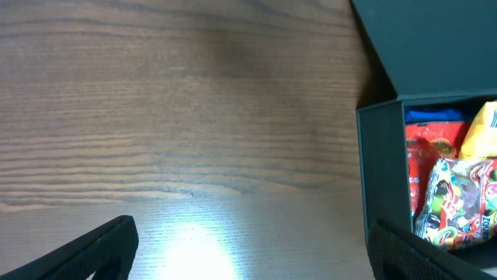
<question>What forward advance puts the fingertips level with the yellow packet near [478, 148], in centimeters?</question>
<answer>17.2cm</answer>
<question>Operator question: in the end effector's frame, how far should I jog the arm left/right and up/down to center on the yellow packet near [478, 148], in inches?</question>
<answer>9.8in right; 2.2in down</answer>
